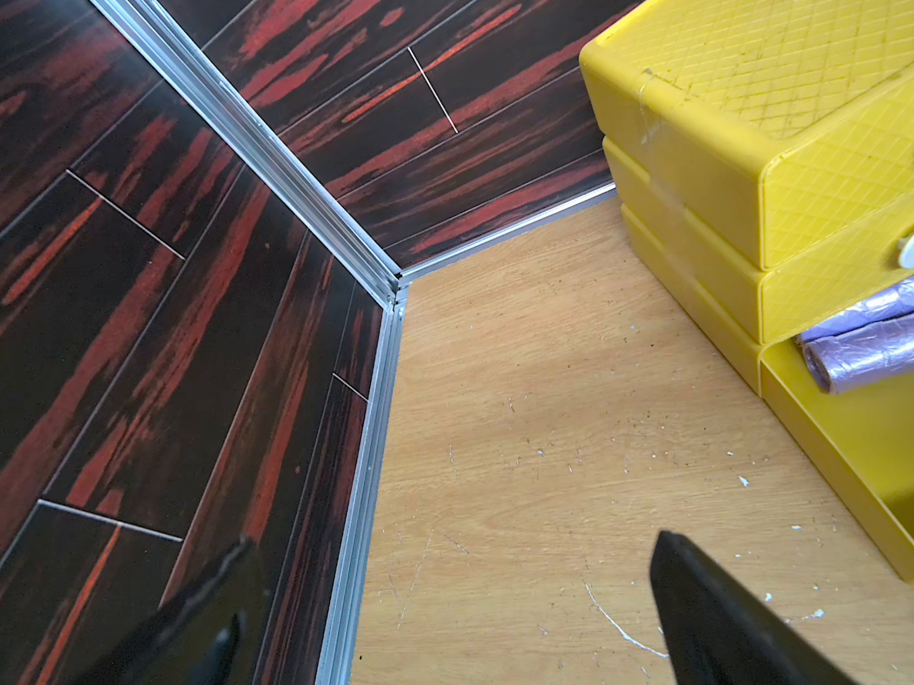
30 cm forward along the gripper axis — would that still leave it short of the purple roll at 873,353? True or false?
False.
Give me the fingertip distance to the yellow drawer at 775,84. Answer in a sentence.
From the fingertips, the distance to the yellow drawer at 775,84 comes to 10.1 in.
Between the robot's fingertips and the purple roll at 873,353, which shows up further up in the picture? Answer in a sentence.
In the picture, the purple roll at 873,353 appears further up.
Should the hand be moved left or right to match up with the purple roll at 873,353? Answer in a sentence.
With respect to the fingers, the purple roll at 873,353 is located on the right.
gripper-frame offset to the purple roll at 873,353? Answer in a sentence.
The TCP reaches the purple roll at 873,353 after a tool-frame translation of 11.2 in right, 2.2 in down and 7.0 in forward.
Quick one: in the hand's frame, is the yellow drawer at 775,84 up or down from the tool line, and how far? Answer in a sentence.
The up/down move of the end effector in its own frame that lines it up with the yellow drawer at 775,84 is 3.7 in up.
